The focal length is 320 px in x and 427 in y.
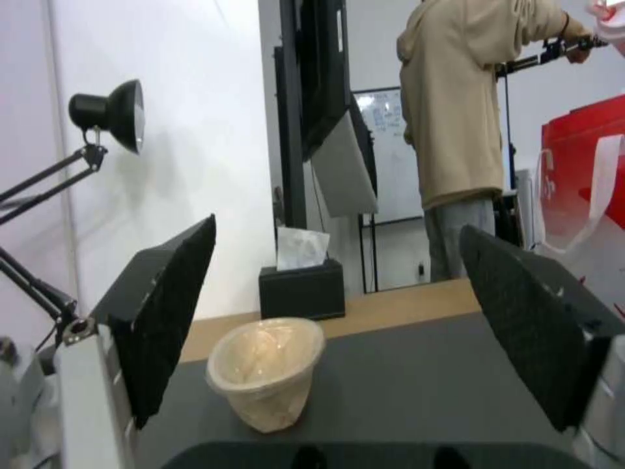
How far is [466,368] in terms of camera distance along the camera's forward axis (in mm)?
471

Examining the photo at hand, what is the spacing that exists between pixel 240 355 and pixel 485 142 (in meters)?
1.18

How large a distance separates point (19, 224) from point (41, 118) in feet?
0.68

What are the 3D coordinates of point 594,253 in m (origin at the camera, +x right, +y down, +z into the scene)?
(0.441, 0.020, 0.482)

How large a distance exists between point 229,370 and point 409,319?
16.43 inches

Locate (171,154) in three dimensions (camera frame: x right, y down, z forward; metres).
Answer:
(-0.384, -0.169, 0.861)

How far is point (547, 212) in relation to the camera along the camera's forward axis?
0.57 metres

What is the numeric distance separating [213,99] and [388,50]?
276.6 cm

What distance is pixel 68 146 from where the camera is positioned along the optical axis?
32.49 inches

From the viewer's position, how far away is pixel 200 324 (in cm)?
82.6

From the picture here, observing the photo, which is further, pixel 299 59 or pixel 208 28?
pixel 299 59

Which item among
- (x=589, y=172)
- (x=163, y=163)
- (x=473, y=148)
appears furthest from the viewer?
(x=473, y=148)

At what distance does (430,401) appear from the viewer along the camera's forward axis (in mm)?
410

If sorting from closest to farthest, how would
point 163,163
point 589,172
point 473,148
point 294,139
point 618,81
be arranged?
point 589,172 → point 163,163 → point 294,139 → point 473,148 → point 618,81

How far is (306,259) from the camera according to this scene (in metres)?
0.78

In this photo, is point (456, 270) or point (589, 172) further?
point (456, 270)

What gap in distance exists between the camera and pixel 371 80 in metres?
3.17

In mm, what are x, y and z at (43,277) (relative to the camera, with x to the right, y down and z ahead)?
(-677, 78, 787)

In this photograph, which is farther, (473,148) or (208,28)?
(473,148)

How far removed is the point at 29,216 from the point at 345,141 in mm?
1488

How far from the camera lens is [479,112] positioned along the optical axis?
1245 mm

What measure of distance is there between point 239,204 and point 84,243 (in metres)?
0.42

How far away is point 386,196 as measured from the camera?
3003 millimetres
